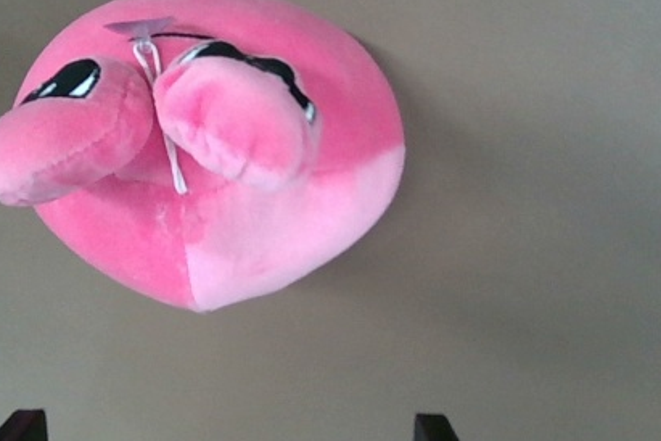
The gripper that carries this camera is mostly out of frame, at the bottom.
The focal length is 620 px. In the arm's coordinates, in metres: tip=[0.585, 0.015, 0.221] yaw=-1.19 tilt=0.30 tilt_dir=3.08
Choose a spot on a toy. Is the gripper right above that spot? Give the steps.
Toy: pixel (205, 136)
Spot straight below the gripper: (283, 252)
Offset right in the image: about -0.016 m
Offset up in the image: about 0.067 m
Image right, in the arm's axes = (cos(yaw), sin(yaw)) = (cos(-1.19), sin(-1.19)) = (0.372, -0.928)
Image up, in the arm's axes = (-sin(yaw), cos(yaw)) = (0.928, 0.372)
Move = offset right * image right + offset up * image up = -0.016 * (0.372, -0.928) + 0.067 * (0.928, 0.372) = (0.056, 0.040) m
New position = tip + move = (0.585, 0.015) + (0.056, 0.040) = (0.641, 0.055) m
Distance to move = sqrt(0.056^2 + 0.040^2) = 0.069 m
Lined up (within 0.02 m)? 0.069 >= 0.02, so no
